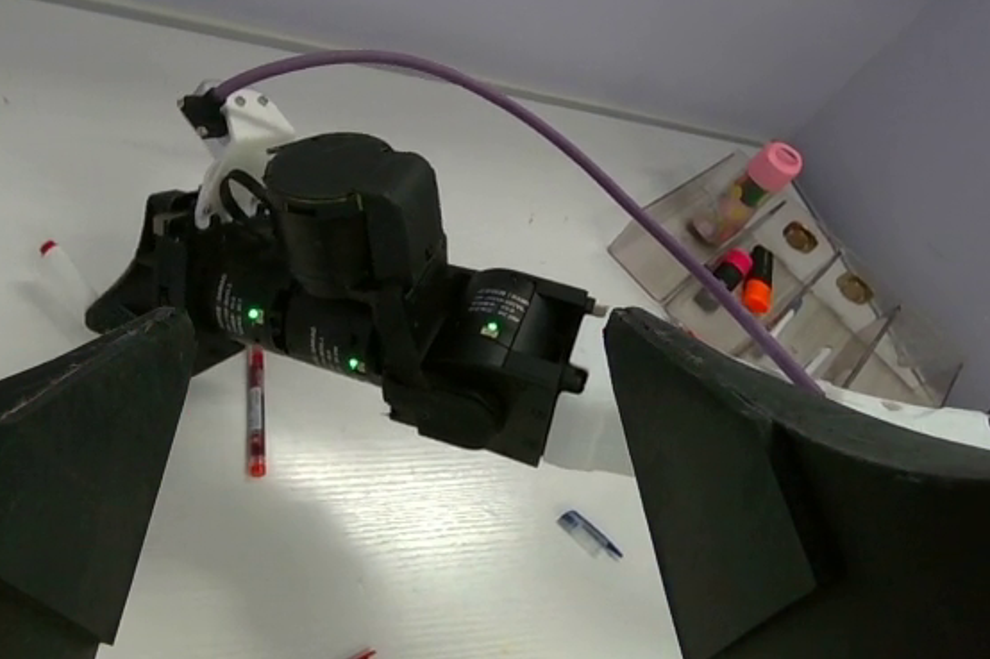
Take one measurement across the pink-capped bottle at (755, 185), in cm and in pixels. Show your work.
Real size ≈ 12.9 cm
Endpoints: (702, 238), (794, 148)
Apparent size = sqrt((794 - 702)^2 + (238 - 148)^2) = 129 px
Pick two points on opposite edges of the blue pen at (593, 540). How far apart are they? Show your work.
Real size ≈ 4.6 cm
Endpoints: (564, 515), (613, 558)
Apparent size = sqrt((613 - 564)^2 + (558 - 515)^2) = 65 px
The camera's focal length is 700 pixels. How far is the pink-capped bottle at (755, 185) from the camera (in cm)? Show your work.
Distance = focal length * real size / apparent size = 700 * 12.9 / 129 = 70.0 cm
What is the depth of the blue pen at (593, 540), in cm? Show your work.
Distance = focal length * real size / apparent size = 700 * 4.6 / 65 = 49.5 cm
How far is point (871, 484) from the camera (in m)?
0.063
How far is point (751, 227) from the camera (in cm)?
78.6
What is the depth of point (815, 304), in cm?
78.2
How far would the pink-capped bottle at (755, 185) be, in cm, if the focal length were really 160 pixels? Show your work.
Distance = focal length * real size / apparent size = 160 * 12.9 / 129 = 16.0 cm
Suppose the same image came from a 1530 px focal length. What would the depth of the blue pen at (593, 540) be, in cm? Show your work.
Distance = focal length * real size / apparent size = 1530 * 4.6 / 65 = 108.3 cm
